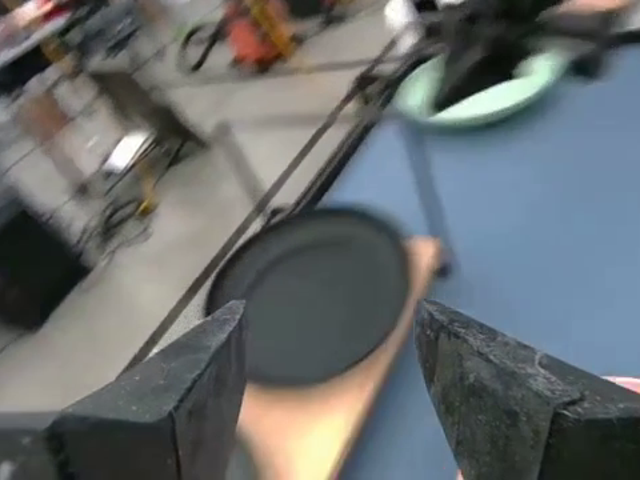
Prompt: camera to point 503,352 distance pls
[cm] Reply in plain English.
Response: The distance between the lens and point 503,352 is 7.3 centimeters.

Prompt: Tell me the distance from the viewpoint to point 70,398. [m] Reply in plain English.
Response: From where the picture was taken, point 70,398 is about 1.656 meters away.

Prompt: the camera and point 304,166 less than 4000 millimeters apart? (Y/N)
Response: Y.

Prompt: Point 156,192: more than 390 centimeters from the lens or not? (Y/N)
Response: N.

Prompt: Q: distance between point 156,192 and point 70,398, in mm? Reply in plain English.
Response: From point 156,192 to point 70,398 it is 1377 millimeters.

